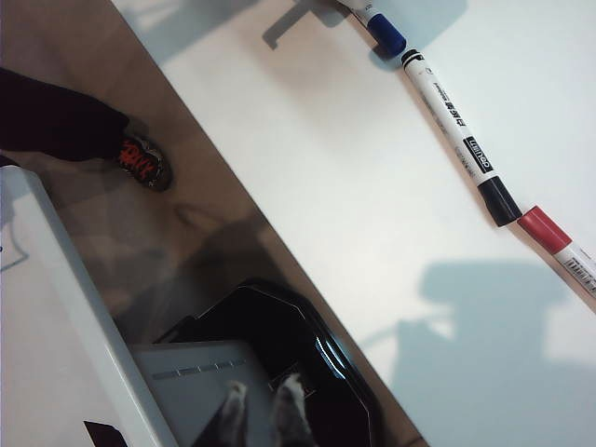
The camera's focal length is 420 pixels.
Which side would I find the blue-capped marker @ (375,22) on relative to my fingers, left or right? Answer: right
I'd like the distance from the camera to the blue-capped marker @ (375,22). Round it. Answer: around 33 cm
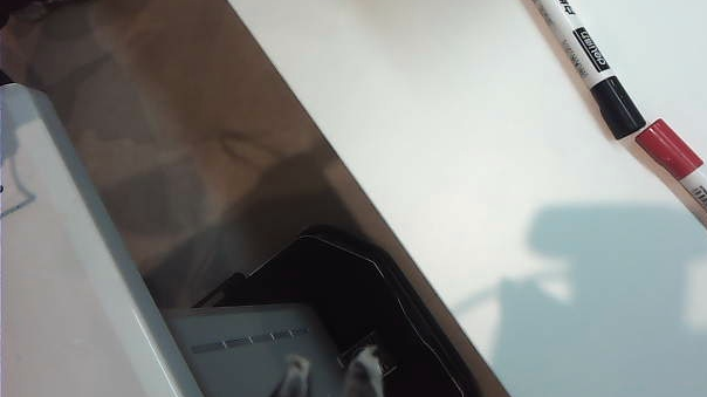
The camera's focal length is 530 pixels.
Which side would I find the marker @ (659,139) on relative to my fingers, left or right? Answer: right
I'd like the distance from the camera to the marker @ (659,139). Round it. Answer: around 28 cm
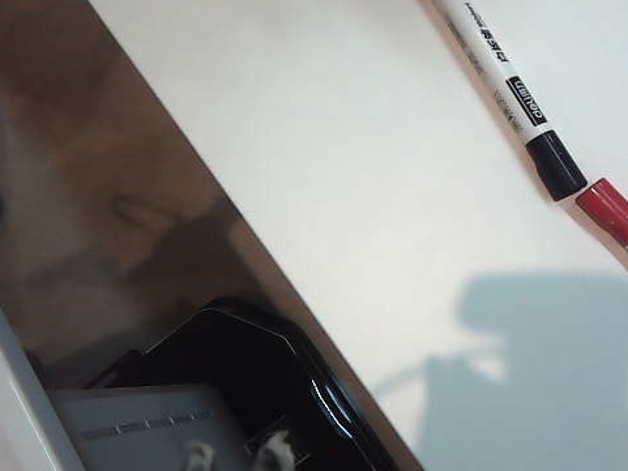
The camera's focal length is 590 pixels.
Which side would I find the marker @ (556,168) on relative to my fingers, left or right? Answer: right
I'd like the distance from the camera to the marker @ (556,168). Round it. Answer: around 29 cm
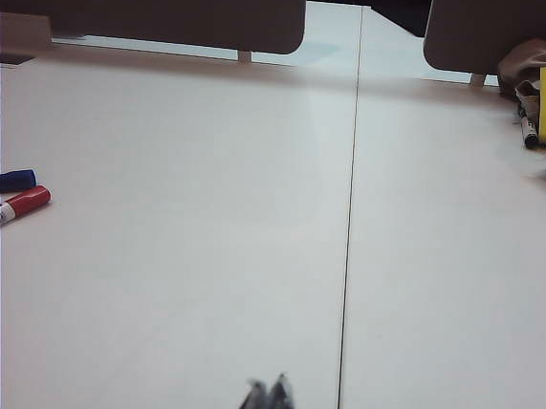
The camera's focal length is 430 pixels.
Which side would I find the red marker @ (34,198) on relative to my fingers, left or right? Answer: left
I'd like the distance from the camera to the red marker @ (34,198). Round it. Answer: around 36 cm
